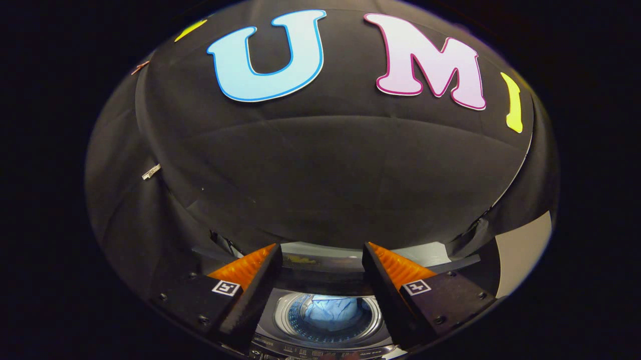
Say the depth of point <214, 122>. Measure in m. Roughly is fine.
~0.38 m
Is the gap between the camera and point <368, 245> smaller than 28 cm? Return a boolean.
true
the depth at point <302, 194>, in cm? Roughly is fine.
~56 cm
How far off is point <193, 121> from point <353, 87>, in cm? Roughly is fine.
~51 cm
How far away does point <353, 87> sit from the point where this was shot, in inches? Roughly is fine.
~12 in
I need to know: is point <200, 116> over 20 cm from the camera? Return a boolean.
true
